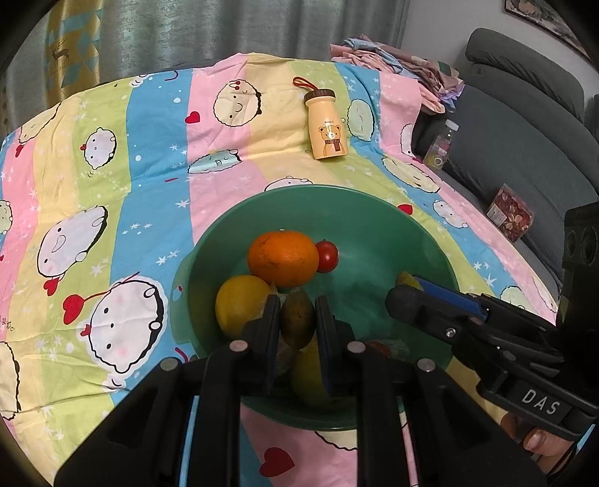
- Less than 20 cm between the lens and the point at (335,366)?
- Yes
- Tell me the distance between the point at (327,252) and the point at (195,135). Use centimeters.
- 31.9 cm
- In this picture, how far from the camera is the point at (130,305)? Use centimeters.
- 18.6 cm
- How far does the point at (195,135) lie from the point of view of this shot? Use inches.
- 13.7 in
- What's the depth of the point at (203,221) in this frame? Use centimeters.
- 27.3 cm
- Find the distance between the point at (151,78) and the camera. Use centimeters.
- 28.1 cm
